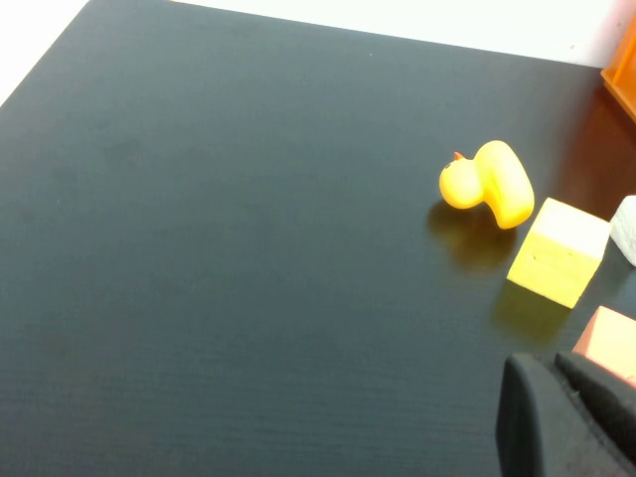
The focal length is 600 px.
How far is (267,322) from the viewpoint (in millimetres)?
282

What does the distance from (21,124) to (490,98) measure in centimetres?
34.8

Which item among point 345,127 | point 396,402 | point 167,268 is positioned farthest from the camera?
point 345,127

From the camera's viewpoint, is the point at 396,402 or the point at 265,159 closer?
the point at 396,402

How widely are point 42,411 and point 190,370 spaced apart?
5.8 cm

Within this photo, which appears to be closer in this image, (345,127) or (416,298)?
(416,298)

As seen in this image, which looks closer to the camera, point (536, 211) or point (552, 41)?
point (536, 211)

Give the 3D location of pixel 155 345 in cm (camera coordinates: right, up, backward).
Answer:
(-6.9, -4.3, -26.3)

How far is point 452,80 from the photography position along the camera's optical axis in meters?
0.508

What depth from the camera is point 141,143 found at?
37.4cm

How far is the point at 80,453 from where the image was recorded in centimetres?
22.3

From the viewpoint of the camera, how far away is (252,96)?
0.439m

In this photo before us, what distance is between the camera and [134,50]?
46.6 cm

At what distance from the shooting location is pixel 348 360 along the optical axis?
27.2cm

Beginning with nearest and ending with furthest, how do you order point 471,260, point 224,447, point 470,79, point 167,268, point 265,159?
1. point 224,447
2. point 167,268
3. point 471,260
4. point 265,159
5. point 470,79

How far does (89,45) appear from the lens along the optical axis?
46.1 centimetres

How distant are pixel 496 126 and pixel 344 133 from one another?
125 millimetres

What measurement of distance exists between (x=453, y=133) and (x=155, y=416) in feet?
0.990

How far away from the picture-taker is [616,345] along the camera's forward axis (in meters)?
0.252

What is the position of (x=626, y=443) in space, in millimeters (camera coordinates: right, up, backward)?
(43, -27, -84)

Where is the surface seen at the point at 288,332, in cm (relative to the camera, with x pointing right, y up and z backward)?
(-1.2, -4.0, -27.9)

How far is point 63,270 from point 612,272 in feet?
0.973

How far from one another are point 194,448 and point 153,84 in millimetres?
286
